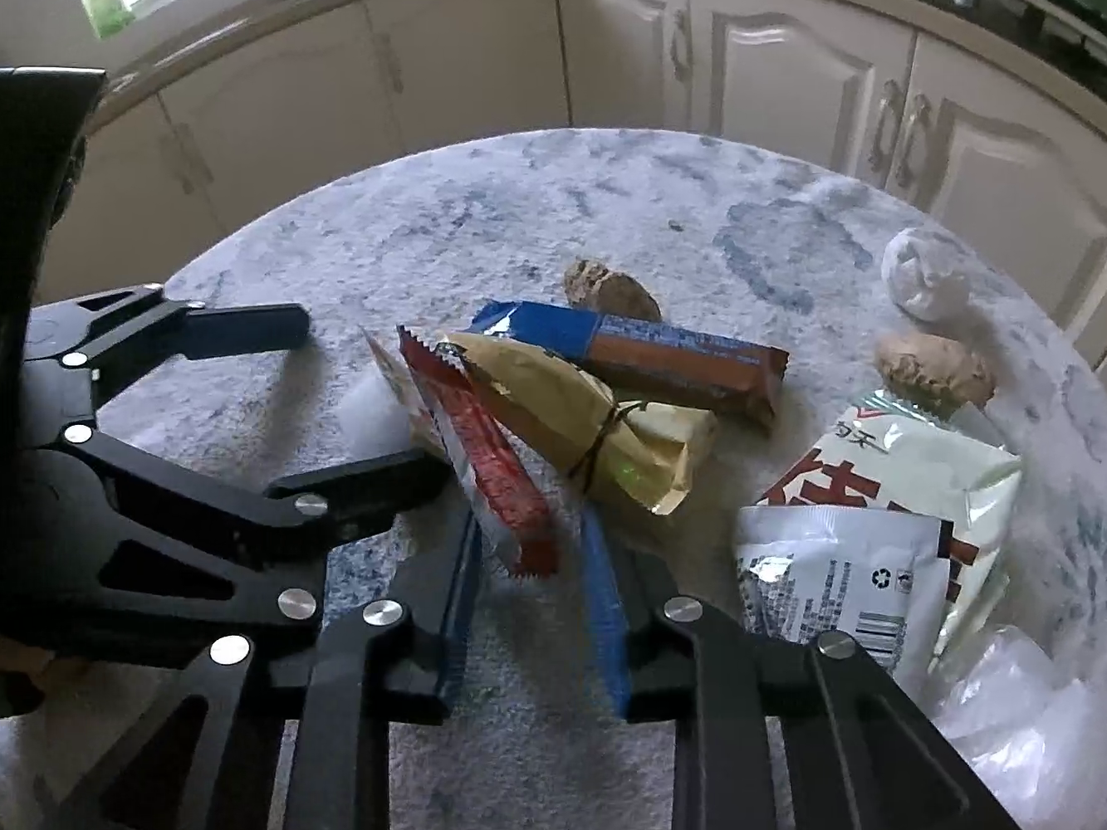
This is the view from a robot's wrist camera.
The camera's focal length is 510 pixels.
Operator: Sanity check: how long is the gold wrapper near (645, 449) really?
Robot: Approx. 0.057 meters.
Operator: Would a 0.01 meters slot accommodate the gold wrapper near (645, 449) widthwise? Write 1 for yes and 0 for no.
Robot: 0
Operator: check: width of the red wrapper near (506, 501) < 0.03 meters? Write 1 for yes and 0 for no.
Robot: 1
